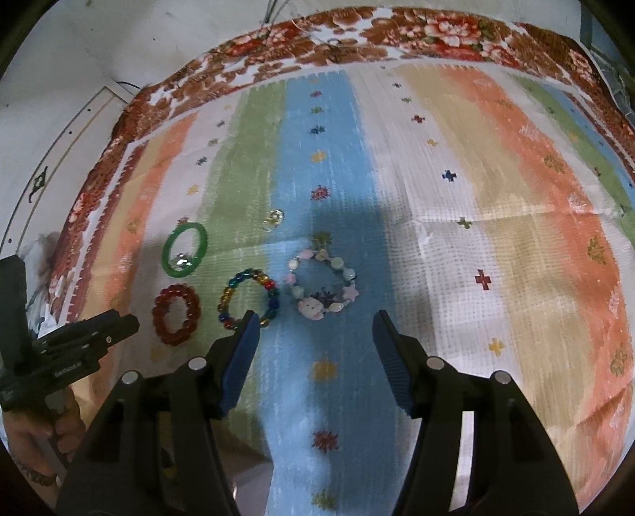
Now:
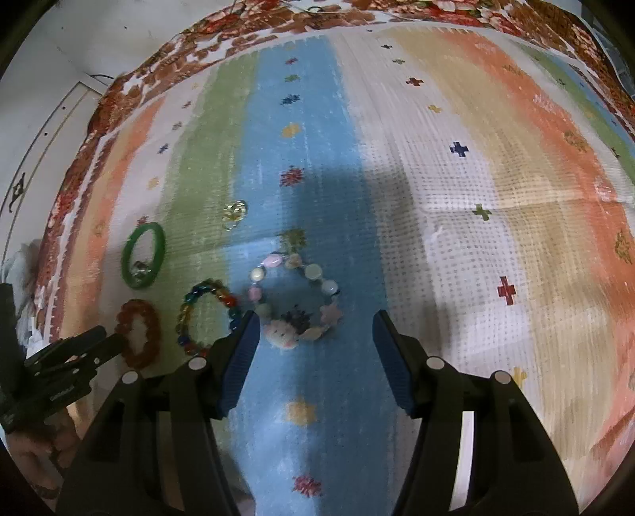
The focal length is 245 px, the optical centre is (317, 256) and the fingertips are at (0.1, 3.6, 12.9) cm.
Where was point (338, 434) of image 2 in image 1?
[354, 388]
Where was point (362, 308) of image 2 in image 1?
[373, 289]
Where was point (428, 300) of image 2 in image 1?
[422, 284]
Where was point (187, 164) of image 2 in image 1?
[227, 176]
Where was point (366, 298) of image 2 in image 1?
[376, 282]
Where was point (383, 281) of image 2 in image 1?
[390, 271]
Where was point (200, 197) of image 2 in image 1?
[240, 204]
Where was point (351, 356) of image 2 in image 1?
[365, 325]
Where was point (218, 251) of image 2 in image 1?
[259, 247]
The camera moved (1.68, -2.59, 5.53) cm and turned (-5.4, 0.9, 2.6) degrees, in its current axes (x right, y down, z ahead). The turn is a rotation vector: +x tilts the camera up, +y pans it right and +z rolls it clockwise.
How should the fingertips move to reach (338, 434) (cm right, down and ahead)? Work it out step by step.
In image 1: (354, 388)
Lens distortion: too large to triangulate
Depth by eye ≈ 12.1 cm
Right of the camera ≈ 1.3 cm
Down from the camera ≈ 10.9 cm
From the fingertips = (right, down, depth) − fingertips = (1.3, 10.9, 12.1) − (0.1, 3.6, 12.9) = (1.2, 7.3, -0.8) cm
Between the fingers? no
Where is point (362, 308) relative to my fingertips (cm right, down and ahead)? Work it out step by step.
In image 1: (373, 289)
Lens distortion: small
Corrected for the turn = (373, 289) rotated by (5.4, -0.9, -2.6) degrees = (369, 263)
Shift in y = 263 − 308 = -45 px
Pixels from centre = 263 − 256 = 7 px
Depth = (focal length × move down − pixels from centre × move ahead) ÷ shift = (245 × (-2.59) − 7 × 5.53) ÷ (-45) = (-634.55 − 38.71) ÷ (-45) = -673.26 ÷ (-45) = 15.0 cm
Right of the camera = (x − centre x) × depth ÷ focal length = (362 − 317) × 15.0 ÷ 245 = 2.8 cm
Down from the camera = (y − centre y) × depth ÷ focal length = (308 − 256) × 15.0 ÷ 245 = 3.2 cm
From the fingertips = (right, down, depth) − fingertips = (2.8, 3.2, 15.0) − (0.1, 3.6, 12.9) = (2.7, -0.4, 2.1) cm
Between the fingers? no
